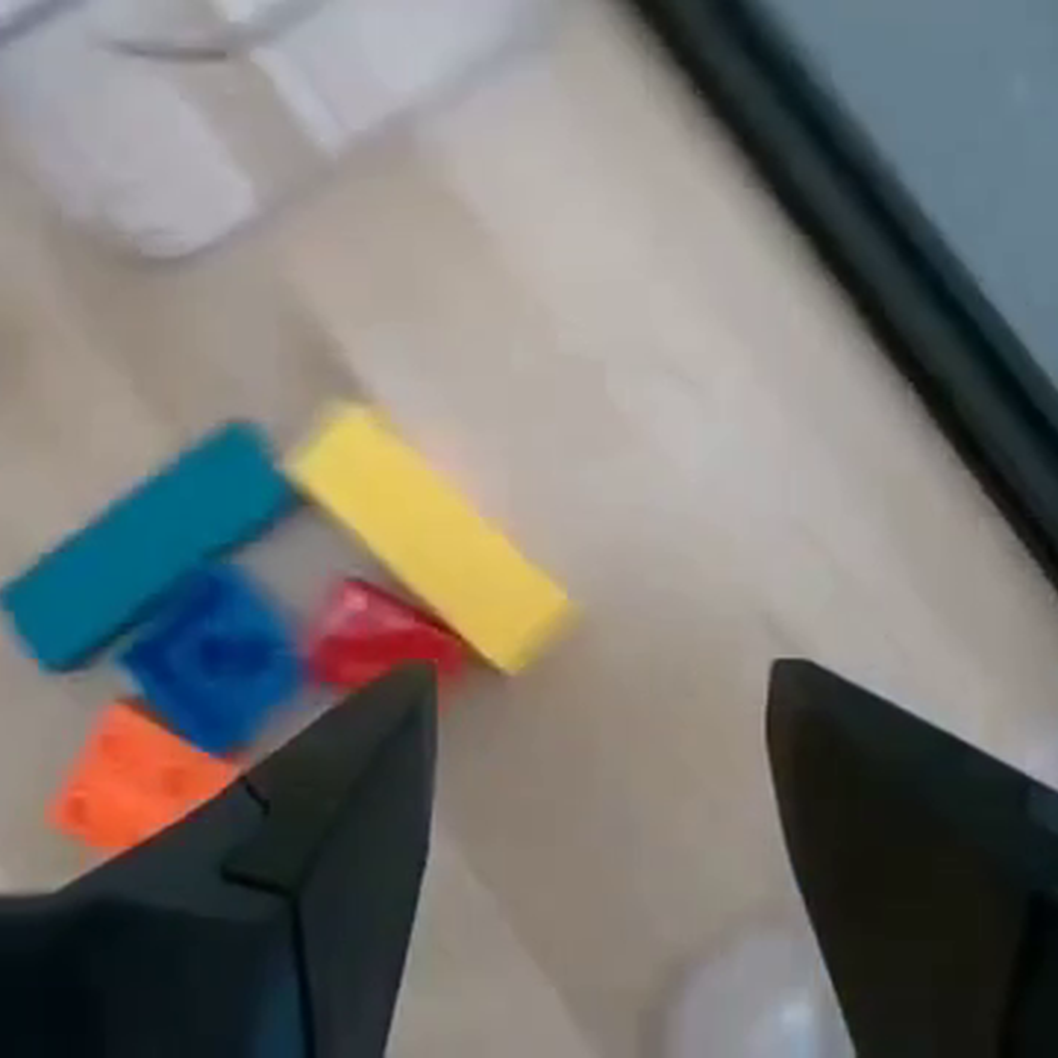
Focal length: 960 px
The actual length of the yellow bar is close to 73 mm.
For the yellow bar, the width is 23 mm.
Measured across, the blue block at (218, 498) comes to 25 mm.
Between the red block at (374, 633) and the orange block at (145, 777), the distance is 60 mm.
